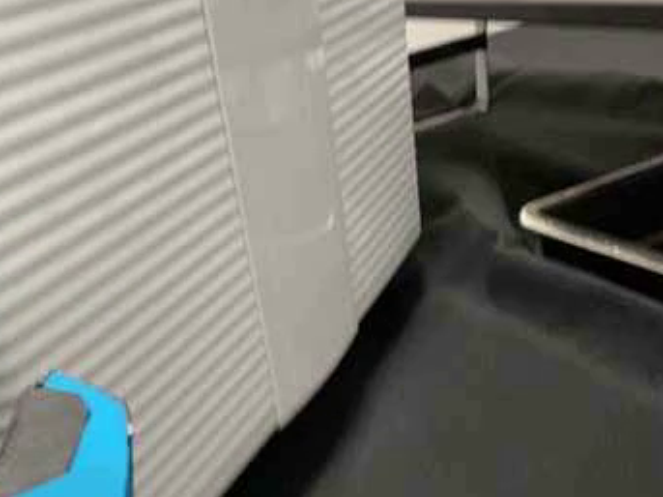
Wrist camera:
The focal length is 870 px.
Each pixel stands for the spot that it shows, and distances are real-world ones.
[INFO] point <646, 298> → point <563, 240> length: 5.6 cm
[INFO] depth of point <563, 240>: 46.4 cm
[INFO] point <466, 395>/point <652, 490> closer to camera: Point <652, 490>
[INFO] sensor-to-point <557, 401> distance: 38.1 cm
